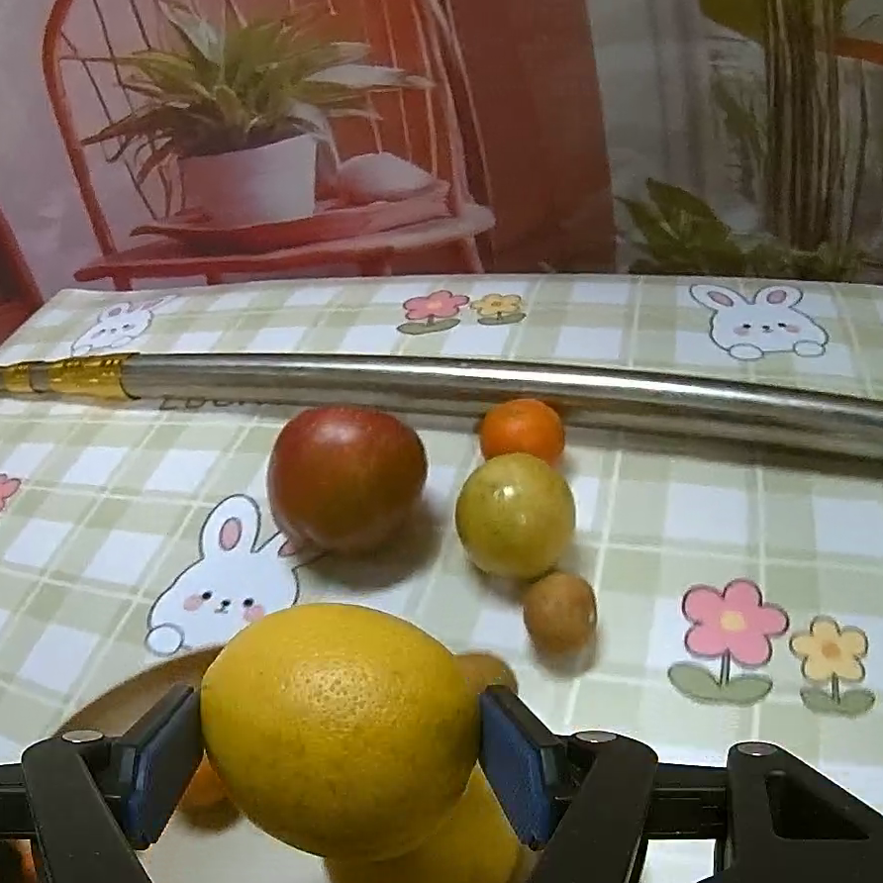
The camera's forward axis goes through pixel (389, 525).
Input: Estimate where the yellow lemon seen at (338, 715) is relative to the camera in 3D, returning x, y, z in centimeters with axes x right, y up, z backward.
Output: (-0.1, -3.1, -12.4)
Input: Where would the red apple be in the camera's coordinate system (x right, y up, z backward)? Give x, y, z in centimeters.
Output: (0.2, 2.4, -28.5)
